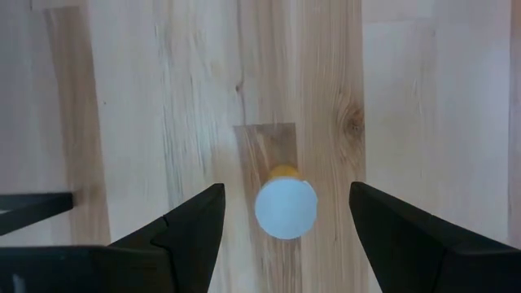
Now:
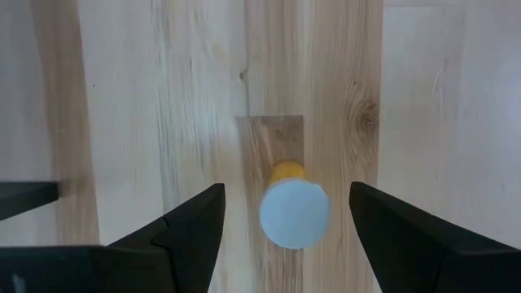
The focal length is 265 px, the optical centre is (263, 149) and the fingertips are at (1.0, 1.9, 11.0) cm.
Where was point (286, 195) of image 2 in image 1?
[279, 191]
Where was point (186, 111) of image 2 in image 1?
[188, 123]
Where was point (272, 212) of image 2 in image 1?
[266, 207]
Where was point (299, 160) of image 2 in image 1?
[294, 163]
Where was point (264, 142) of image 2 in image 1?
[261, 148]
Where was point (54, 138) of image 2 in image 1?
[68, 152]
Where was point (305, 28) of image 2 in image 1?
[293, 44]
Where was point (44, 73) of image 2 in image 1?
[59, 94]
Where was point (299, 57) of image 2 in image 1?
[289, 70]
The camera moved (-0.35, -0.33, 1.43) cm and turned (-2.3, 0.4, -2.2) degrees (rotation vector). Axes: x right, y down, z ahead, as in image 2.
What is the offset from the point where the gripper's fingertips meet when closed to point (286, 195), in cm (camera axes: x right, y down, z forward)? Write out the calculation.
Same point in image 1: (279, 191)
Lens distortion: small
Without the rotation = (279, 191) rotated by (2.3, -0.4, 2.2) degrees = (276, 181)
Shift in y = 181 - 195 = -14 px
Pixels from centre = 181 - 149 = 32 px
Depth = (focal length × move down - pixels from centre × move ahead) / shift = (265 × (-0.33) - 32 × 1.43) / (-14) = (-87.45 - 45.76) / (-14) = -133.21 / (-14) = 9.5 cm
Right of the camera = (x - centre x) × depth / focal length = (286 - 263) × 9.5 / 265 = 0.8 cm
Down from the camera = (y - centre y) × depth / focal length = (195 - 149) × 9.5 / 265 = 1.6 cm
From the fingertips = (right, down, depth) - fingertips = (0.8, 1.6, 9.5) - (1.0, 1.9, 11.0) = (-0.2, -0.3, -1.5) cm
Is that point where the fingertips would close? yes
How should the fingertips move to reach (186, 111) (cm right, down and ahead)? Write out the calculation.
Same point in image 1: (188, 123)
Lens distortion: small
Without the rotation = (188, 123) rotated by (2.3, -0.4, 2.2) degrees = (187, 109)
Shift in y = 109 - 111 = -2 px, too small to triangulate
Depth by eye ≈ 15.9 cm
Right of the camera = (x - centre x) × depth / focal length = (186 - 263) × 15.9 / 265 = -4.6 cm
Down from the camera = (y - centre y) × depth / focal length = (111 - 149) × 15.9 / 265 = -2.3 cm
From the fingertips = (right, down, depth) - fingertips = (-4.6, -2.3, 15.9) - (1.0, 1.9, 11.0) = (-5.6, -4.2, 4.9) cm
Is that point where the fingertips would close? no
